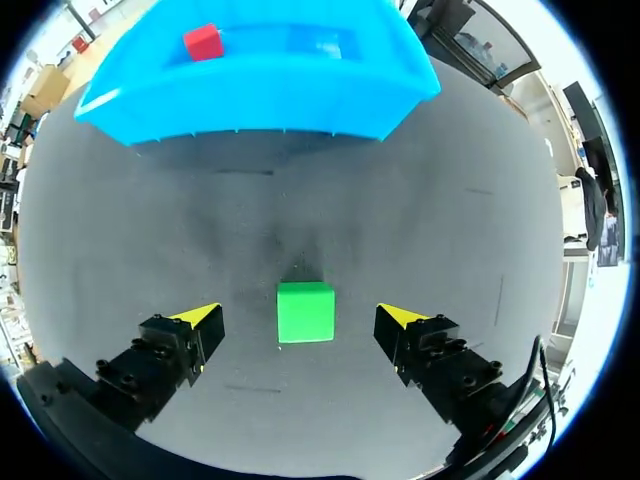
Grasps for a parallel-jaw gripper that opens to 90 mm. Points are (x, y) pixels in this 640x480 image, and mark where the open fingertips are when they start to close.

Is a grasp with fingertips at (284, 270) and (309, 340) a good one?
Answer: Yes

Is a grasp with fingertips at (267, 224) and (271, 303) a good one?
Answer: No

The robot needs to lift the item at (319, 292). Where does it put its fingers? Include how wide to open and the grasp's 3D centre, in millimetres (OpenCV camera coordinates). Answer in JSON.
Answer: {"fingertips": [[261, 305], [345, 303]], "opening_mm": 51, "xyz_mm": [-2, 43, 121]}

